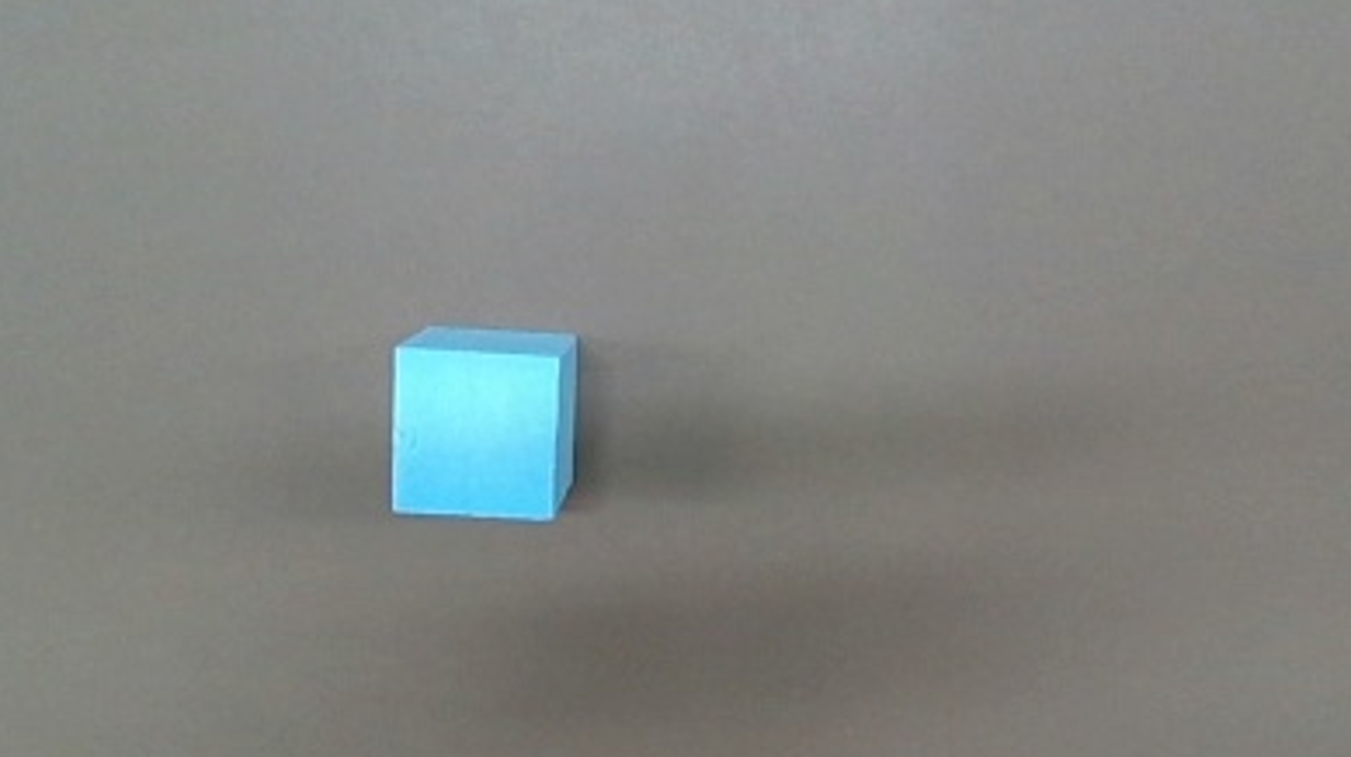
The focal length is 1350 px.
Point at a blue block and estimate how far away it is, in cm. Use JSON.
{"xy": [477, 394], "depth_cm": 47.8}
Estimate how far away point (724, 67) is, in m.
0.518
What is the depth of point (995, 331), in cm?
54.1
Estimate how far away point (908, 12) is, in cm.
51.6
